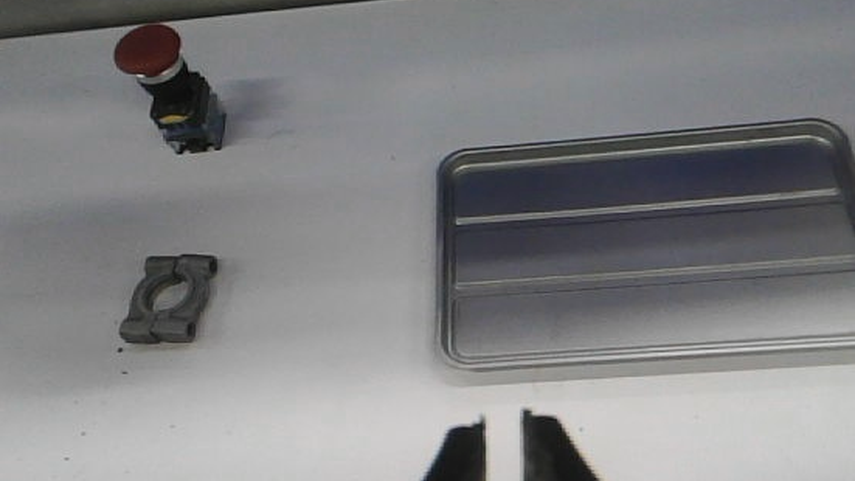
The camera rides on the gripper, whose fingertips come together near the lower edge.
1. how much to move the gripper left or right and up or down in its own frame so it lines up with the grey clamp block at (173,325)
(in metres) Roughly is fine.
Shift 0.18 metres left and 0.10 metres down.
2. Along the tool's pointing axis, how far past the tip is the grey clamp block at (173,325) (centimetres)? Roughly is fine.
Close to 28 centimetres.
